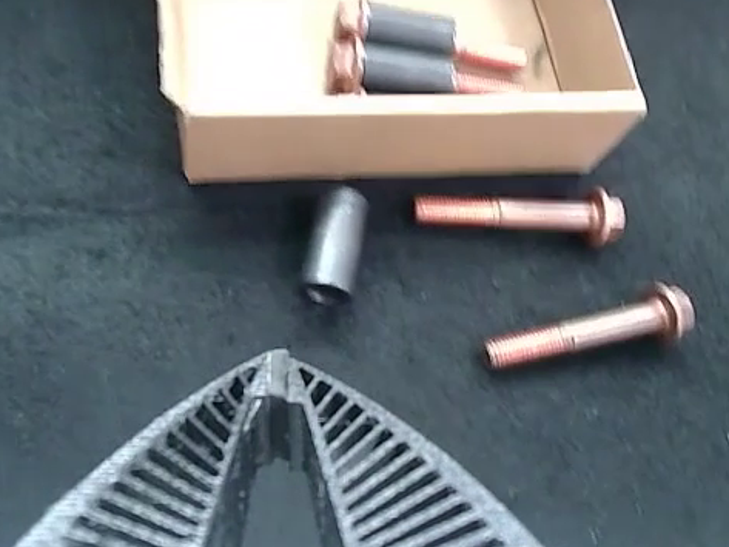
Weighing the spot at pixel <686, 5> against the spot at pixel <419, 312> for camera distance, the nearer is the spot at pixel <419, 312>.
The range from the camera to the spot at pixel <601, 484> is 0.223 meters.
distance from the spot at pixel <51, 63> to the spot at pixel <686, 5> is roughly 0.273 meters
Looking through the camera, the spot at pixel <295, 181> is about 0.239 meters away.
The depth of the spot at pixel <563, 409> is 0.230 meters.
The picture puts the spot at pixel <51, 63> at a depth of 0.235 meters.
The picture puts the spot at pixel <518, 151> at a depth of 0.247 meters.
